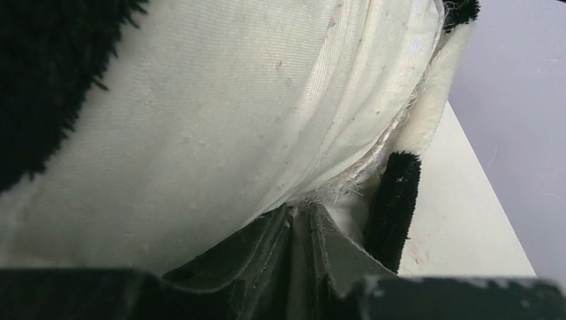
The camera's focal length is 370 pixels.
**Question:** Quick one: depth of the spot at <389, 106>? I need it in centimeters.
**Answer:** 13.4

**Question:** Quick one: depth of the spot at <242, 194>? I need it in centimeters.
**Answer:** 9.7

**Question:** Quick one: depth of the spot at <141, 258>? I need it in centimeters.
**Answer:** 8.7

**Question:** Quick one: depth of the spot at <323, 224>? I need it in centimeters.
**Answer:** 11.0

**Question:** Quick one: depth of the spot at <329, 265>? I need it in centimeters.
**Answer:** 8.1

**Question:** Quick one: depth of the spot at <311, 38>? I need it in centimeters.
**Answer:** 9.2

